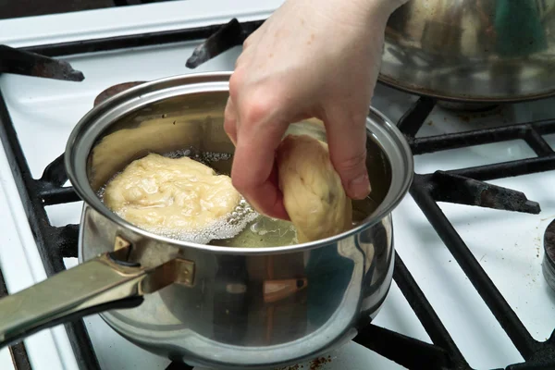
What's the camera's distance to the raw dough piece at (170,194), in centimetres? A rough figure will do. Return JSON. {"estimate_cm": 57}
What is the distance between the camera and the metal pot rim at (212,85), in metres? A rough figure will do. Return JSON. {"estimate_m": 0.55}
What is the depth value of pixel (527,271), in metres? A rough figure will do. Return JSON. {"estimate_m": 0.57}
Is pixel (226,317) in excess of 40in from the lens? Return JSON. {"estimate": false}
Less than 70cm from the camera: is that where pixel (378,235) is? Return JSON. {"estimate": true}
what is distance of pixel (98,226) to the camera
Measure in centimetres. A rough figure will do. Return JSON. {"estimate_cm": 46}
